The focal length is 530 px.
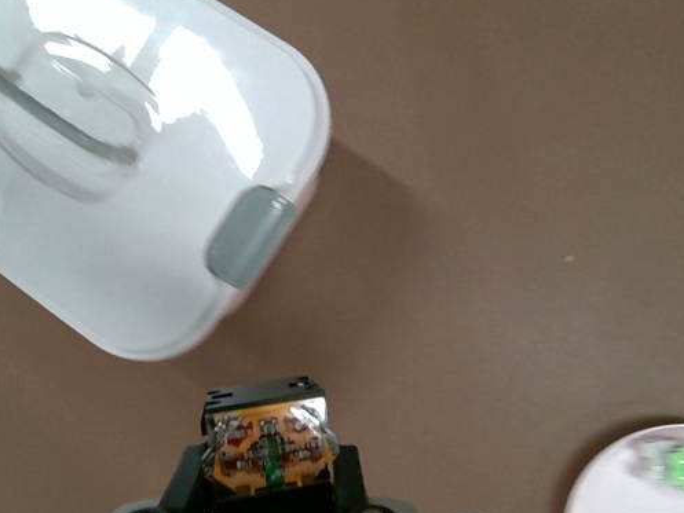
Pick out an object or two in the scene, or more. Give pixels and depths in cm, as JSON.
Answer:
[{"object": "orange switch", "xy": [269, 453], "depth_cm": 13.6}]

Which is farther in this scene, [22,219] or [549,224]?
[549,224]

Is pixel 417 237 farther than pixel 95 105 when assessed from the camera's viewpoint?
Yes

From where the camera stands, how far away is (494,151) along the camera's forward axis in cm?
48.3

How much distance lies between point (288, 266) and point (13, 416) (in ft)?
1.042

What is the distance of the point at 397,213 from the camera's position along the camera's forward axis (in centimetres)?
48.6

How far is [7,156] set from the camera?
36.1 centimetres

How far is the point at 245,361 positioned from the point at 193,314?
0.163 meters

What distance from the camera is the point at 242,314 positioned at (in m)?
0.490

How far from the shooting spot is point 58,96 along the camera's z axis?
14.21 inches

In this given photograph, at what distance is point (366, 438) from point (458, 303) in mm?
144

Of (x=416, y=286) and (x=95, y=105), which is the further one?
(x=416, y=286)

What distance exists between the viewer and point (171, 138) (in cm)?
34.8

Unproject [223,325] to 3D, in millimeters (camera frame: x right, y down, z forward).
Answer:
(-111, 65, 491)

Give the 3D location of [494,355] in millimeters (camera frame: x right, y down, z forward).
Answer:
(131, 86, 463)

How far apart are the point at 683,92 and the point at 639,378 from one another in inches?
9.61

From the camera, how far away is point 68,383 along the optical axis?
0.501 meters

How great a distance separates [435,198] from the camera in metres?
0.484
